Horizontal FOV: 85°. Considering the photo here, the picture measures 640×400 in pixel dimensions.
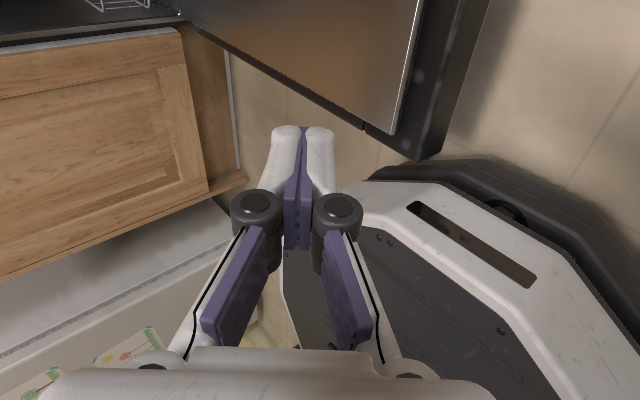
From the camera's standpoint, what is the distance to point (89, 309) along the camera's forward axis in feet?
3.597

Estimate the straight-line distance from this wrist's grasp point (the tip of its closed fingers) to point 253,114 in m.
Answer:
0.950

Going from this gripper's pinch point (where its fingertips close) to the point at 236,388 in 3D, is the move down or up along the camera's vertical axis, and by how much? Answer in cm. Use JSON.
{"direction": "down", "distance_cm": 3.9}

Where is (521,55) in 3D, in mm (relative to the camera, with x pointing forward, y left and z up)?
(443, -255, 183)

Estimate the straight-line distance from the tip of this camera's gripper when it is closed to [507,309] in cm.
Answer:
25.9

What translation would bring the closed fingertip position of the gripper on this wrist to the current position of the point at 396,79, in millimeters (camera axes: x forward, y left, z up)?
(260, -94, 125)

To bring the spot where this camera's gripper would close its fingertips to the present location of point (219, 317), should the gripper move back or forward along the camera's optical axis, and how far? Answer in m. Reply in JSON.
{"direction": "back", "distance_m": 0.059}

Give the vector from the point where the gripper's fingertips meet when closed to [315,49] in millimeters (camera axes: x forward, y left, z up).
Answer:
(349, -1, 197)

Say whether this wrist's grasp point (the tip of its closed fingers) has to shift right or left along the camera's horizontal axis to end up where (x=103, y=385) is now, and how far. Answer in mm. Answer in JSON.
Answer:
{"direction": "left", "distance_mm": 25}

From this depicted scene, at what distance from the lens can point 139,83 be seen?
839mm

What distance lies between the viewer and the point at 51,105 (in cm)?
74.5

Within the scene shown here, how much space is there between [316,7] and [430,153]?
0.239 meters

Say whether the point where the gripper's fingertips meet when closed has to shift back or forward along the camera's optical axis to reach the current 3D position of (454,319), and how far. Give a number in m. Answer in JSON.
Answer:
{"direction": "forward", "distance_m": 0.218}

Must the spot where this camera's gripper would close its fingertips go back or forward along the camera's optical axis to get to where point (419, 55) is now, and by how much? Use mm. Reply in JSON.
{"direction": "forward", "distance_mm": 244}

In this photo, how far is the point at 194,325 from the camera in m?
0.078

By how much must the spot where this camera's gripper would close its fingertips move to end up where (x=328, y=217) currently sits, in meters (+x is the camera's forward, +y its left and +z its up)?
(-0.037, -0.010, -0.016)

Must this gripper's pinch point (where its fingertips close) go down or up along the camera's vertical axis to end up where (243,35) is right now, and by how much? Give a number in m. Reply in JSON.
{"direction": "up", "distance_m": 0.281}

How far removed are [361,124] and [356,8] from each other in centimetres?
14.6

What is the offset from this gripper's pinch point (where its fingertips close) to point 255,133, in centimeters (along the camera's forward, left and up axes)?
(93.5, 19.0, 19.2)

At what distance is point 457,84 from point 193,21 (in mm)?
625
